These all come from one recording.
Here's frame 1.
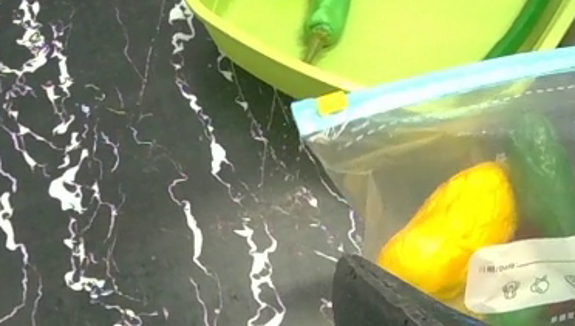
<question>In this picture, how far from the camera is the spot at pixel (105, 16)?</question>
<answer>About 609 millimeters.</answer>
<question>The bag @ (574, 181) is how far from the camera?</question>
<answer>About 367 millimeters.</answer>
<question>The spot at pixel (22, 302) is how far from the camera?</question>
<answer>About 474 millimeters.</answer>
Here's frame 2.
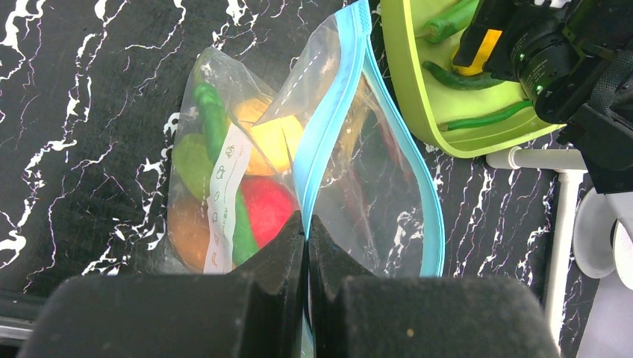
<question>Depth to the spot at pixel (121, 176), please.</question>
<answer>About 324 millimeters.</answer>
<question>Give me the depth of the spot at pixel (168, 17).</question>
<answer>About 328 millimeters.</answer>
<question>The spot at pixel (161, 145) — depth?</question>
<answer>About 336 millimeters.</answer>
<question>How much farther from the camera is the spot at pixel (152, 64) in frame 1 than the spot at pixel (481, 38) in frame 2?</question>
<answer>213 millimeters.</answer>
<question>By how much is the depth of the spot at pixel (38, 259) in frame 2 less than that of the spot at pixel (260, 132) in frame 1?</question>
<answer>245 millimeters.</answer>
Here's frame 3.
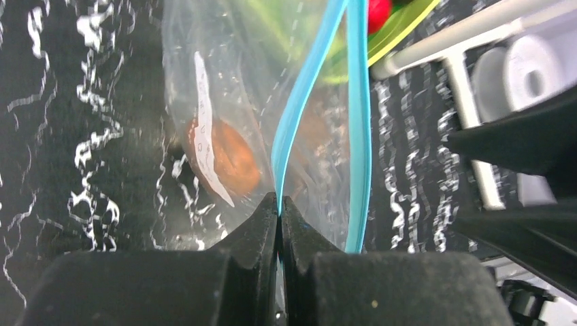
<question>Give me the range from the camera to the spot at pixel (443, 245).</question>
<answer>About 568 millimeters.</answer>
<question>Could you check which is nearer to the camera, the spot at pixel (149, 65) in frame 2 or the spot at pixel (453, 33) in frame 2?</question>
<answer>The spot at pixel (149, 65) in frame 2.</answer>
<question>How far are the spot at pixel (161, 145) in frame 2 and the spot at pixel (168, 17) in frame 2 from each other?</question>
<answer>About 131 millimeters.</answer>
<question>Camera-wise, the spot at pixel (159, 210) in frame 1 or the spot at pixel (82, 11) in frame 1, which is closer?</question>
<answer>The spot at pixel (159, 210) in frame 1.</answer>
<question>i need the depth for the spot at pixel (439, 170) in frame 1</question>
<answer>About 365 millimeters.</answer>
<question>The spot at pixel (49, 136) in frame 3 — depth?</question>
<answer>About 329 millimeters.</answer>
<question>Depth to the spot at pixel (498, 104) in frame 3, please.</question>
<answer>About 598 millimeters.</answer>
